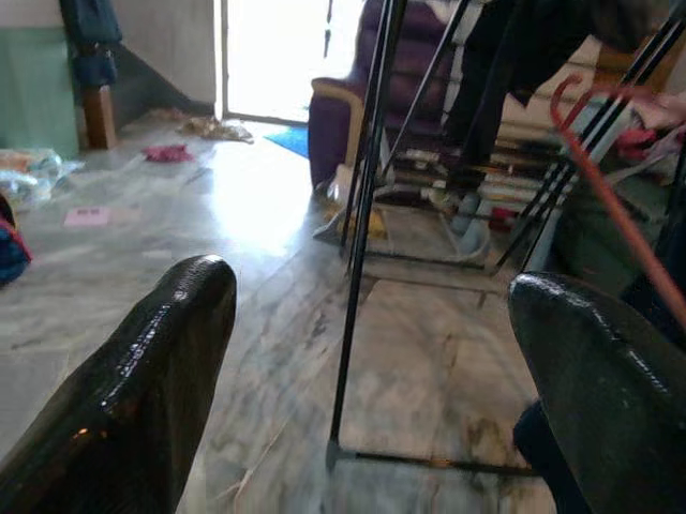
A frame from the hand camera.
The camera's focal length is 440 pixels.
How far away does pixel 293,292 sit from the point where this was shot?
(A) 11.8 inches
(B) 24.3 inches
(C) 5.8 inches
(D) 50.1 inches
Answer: D
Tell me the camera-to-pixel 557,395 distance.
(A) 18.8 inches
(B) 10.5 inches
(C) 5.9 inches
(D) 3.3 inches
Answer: D
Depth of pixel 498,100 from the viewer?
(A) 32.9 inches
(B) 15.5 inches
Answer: A
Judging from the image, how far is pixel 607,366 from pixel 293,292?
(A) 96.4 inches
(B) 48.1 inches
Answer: B
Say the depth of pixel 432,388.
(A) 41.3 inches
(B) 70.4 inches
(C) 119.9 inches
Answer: A
